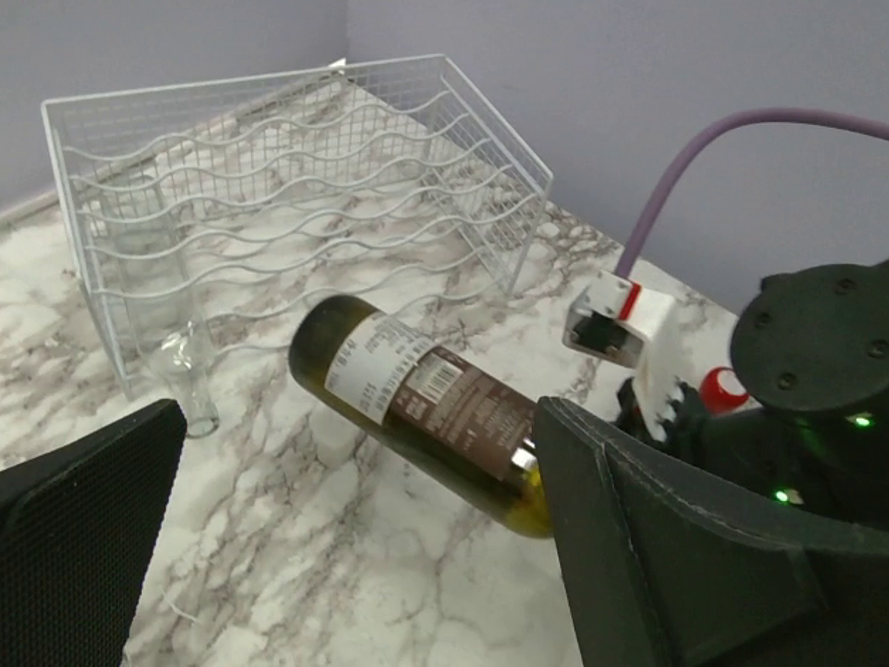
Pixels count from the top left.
If the gripper pushed the small red-topped stopper at x=720, y=390 sideways away from itself, which way would the small red-topped stopper at x=720, y=390 slide, right or left, from the camera's view? right
Which way should a virtual pan shift the view, right or left, so that the small red-topped stopper at x=720, y=390 drifts toward the centre? right
